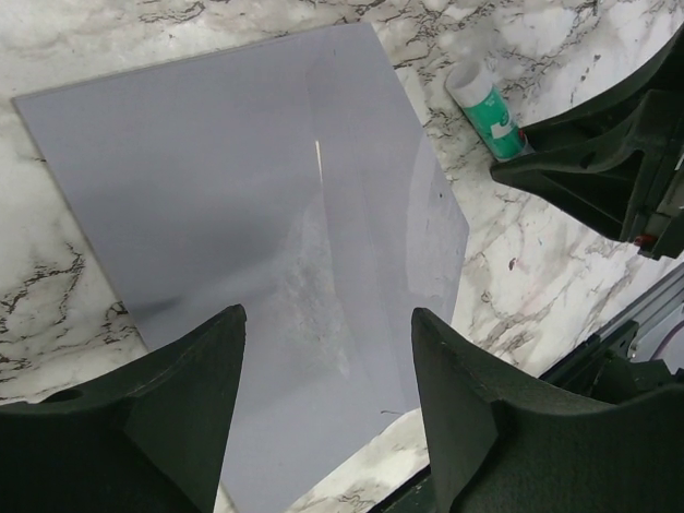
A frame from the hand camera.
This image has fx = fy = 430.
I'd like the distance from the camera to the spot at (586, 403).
6.8 cm
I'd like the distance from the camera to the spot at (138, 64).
13.5 cm
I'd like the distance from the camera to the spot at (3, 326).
13.3 cm
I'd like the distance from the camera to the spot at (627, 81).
18.5 cm
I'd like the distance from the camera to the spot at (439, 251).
23.1 cm
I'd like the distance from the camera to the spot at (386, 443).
27.9 cm
